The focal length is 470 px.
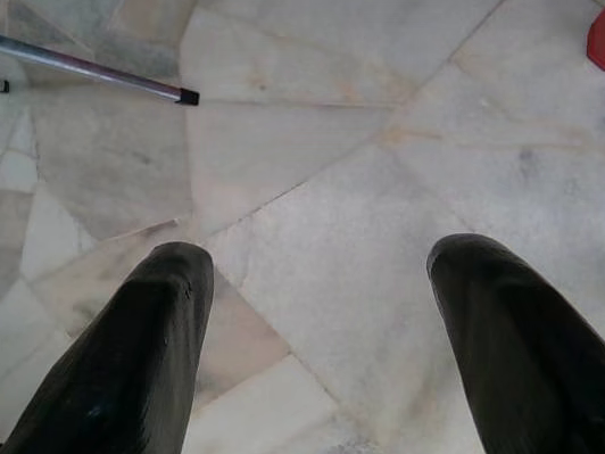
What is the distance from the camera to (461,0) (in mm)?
665

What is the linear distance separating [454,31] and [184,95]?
42.3 centimetres

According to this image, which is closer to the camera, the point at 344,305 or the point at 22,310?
the point at 344,305

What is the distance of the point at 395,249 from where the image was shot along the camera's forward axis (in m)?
0.689

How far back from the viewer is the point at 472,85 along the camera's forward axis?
66.2 centimetres

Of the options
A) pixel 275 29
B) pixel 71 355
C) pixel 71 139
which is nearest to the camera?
pixel 71 355

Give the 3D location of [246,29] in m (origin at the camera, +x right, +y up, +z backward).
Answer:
(-0.090, 0.317, -0.749)

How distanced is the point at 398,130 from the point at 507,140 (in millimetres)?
150

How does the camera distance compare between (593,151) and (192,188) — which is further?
(192,188)

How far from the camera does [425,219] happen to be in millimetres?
679

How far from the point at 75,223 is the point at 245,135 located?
1.194ft

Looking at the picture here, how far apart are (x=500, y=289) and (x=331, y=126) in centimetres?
65.7

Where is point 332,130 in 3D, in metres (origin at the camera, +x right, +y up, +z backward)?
(0.046, 0.146, -0.711)

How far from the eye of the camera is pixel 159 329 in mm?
65

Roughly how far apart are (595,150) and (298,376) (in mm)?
531

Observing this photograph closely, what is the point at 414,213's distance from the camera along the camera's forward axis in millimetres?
682

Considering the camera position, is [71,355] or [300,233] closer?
[71,355]

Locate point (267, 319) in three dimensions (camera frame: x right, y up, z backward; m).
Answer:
(-0.055, -0.148, -0.741)

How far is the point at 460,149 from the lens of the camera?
66.7 centimetres

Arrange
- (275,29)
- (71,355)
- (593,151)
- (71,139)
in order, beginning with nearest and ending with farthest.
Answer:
(71,355) < (593,151) < (275,29) < (71,139)

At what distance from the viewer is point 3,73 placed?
34.65 inches

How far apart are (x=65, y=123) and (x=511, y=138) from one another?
75.3cm

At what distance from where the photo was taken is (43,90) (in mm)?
858
